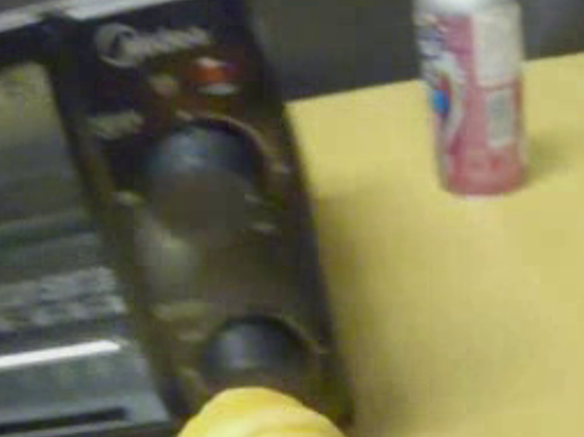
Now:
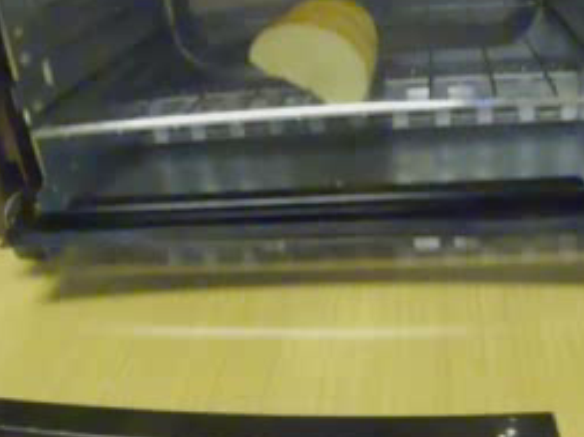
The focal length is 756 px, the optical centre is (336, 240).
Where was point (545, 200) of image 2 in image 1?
[92, 435]
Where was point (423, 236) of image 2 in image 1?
out of view
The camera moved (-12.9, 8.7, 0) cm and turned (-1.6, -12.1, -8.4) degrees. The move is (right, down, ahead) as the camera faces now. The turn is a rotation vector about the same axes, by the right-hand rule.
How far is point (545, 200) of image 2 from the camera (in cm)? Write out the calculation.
Match in image 1: (92, 435)
Lens distortion: too large to triangulate
Depth by eye ≈ 29.2 cm
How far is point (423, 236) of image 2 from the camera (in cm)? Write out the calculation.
Match in image 1: out of view, so can't triangulate
Depth by eye ≈ 29.5 cm
